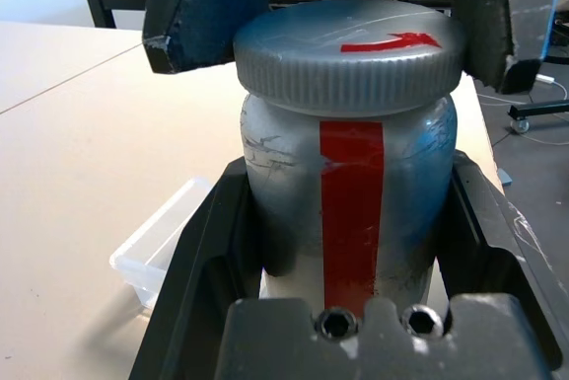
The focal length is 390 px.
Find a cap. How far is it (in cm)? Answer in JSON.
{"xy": [345, 56], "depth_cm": 6.8}
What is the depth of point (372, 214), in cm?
8.0
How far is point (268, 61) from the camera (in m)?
0.072
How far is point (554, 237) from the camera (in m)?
1.339
